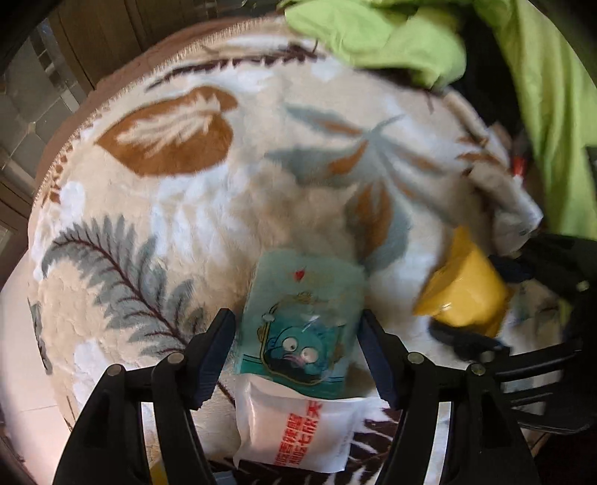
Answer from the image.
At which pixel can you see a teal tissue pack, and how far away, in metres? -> (x=302, y=321), 0.104 meters
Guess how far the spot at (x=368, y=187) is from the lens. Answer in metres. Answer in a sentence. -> The camera is 0.151 meters from the spot at (x=368, y=187).
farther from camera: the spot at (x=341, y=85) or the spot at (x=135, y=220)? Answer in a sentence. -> It would be the spot at (x=341, y=85).
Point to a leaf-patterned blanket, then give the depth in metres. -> (x=194, y=209), 0.137 meters
